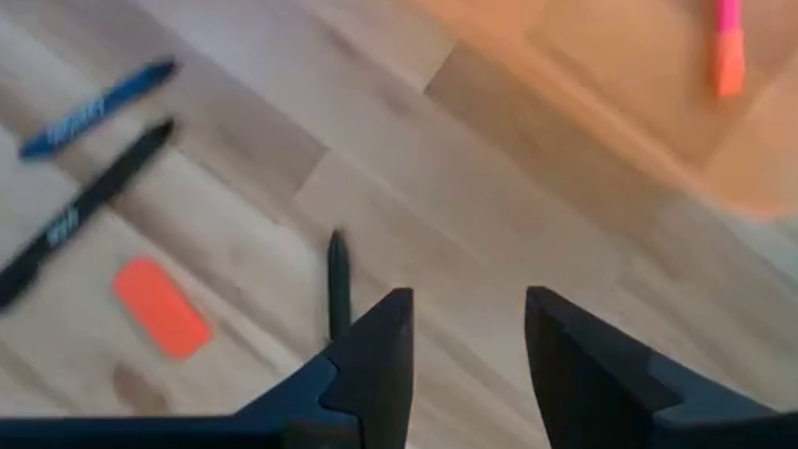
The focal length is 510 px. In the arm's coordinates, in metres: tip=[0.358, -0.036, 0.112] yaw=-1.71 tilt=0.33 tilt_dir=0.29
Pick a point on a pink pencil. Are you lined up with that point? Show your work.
Pink pencil: pixel (730, 67)
Going straight down, the gripper lands at: (489, 246)
Error right in the picture ≈ 0.098 m
Error up in the picture ≈ 0.075 m
Picture right, in the arm's axes = (cos(yaw), sin(yaw)) = (cos(-1.71), sin(-1.71)) = (-0.139, -0.990)
Picture up, in the arm's axes = (-sin(yaw), cos(yaw)) = (0.990, -0.139)
Move = error right × picture right + error up × picture up = 0.098 × (-0.139, -0.990) + 0.075 × (0.990, -0.139) = (0.061, -0.107) m
New position = tip + move = (0.358, -0.036) + (0.061, -0.107) = (0.419, -0.143) m
Length of the move = √(0.061² + (-0.107)²) = 0.123 m
Lined up (within 0.02 m)? 0.123 ≥ 0.02, so no
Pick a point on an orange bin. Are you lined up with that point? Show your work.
Orange bin: pixel (583, 7)
Going straight down, the gripper lands at: (489, 246)
Error right in the picture ≈ 0.040 m
Error up in the picture ≈ 0.104 m
Picture right, in the arm's axes = (cos(yaw), sin(yaw)) = (cos(-1.71), sin(-1.71)) = (-0.139, -0.990)
Picture up, in the arm's axes = (-sin(yaw), cos(yaw)) = (0.990, -0.139)
Move = error right × picture right + error up × picture up = 0.040 × (-0.139, -0.990) + 0.104 × (0.990, -0.139) = (0.097, -0.054) m
New position = tip + move = (0.358, -0.036) + (0.097, -0.054) = (0.455, -0.090) m
Length of the move = √(0.097² + (-0.054)²) = 0.111 m
Lined up (within 0.02 m)? 0.111 ≥ 0.02, so no
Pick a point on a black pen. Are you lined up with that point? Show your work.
Black pen: pixel (15, 277)
Going straight down, the gripper lands at: (489, 246)
Error right in the picture ≈ -0.231 m
Error up in the picture ≈ -0.018 m
Picture right, in the arm's axes = (cos(yaw), sin(yaw)) = (cos(-1.71), sin(-1.71)) = (-0.139, -0.990)
Picture up, in the arm's axes = (-sin(yaw), cos(yaw)) = (0.990, -0.139)
Move = error right × picture right + error up × picture up = -0.231 × (-0.139, -0.990) + (-0.018) × (0.990, -0.139) = (0.014, 0.231) m
New position = tip + move = (0.358, -0.036) + (0.014, 0.231) = (0.372, 0.195) m
Length of the move = √(0.014² + 0.231²) = 0.231 m
Lined up (within 0.02 m)? 0.231 ≥ 0.02, so no
